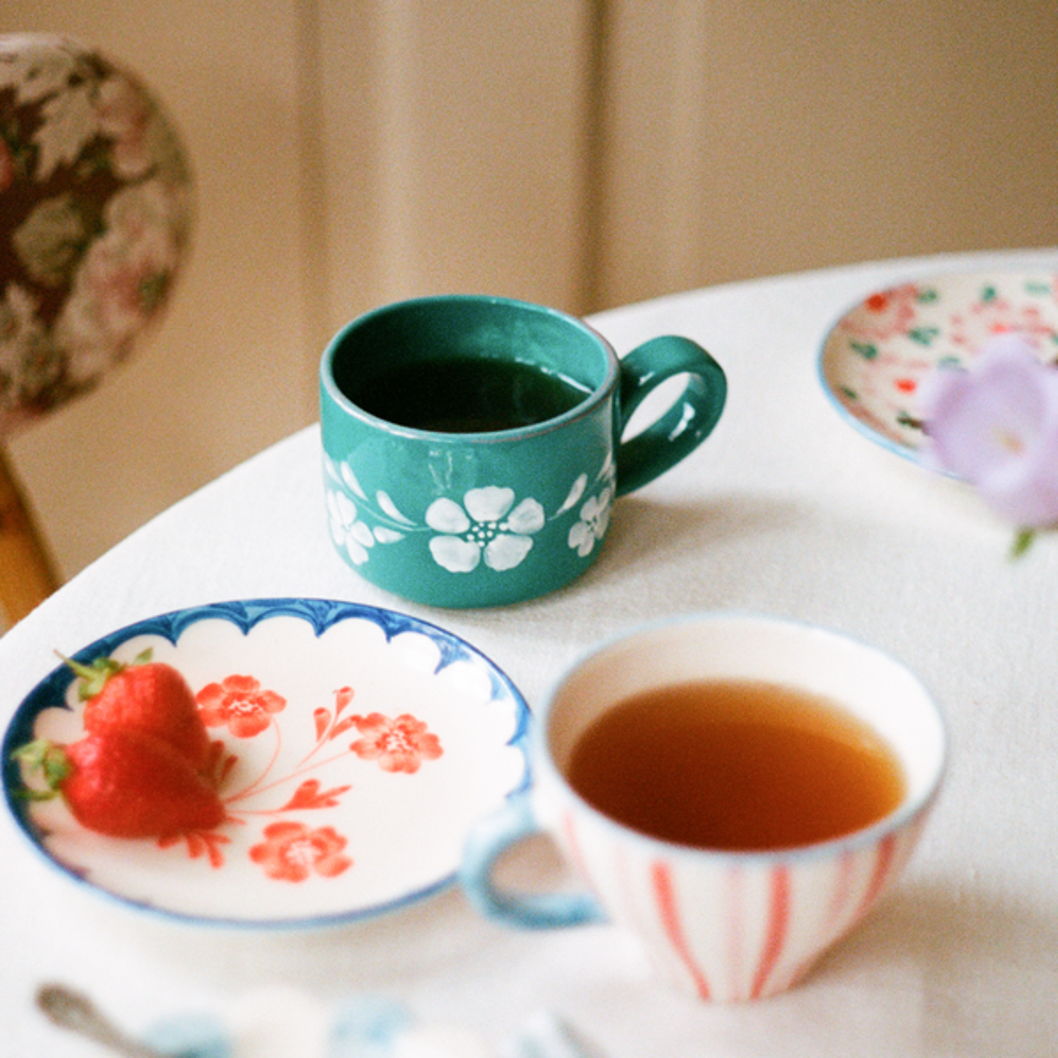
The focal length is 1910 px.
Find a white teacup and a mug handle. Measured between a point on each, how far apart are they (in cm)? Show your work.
White teacup: at (706, 886), depth: about 41.1 cm
Mug handle: at (678, 417), depth: about 61.6 cm
Gap across the image: about 11.3 cm
Depth gap = 61.6 - 41.1 = 20.5 cm
Total distance = sqrt(gap across the image^2 + depth gap^2) = sqrt(11.3^2 + 20.5^2) = 23.4 cm
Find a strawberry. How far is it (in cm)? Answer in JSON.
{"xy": [126, 785], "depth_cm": 47.7}
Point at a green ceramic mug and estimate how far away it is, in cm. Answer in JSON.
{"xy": [491, 443], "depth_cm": 54.0}
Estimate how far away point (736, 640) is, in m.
0.468
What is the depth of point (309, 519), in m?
0.627
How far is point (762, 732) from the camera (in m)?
0.468
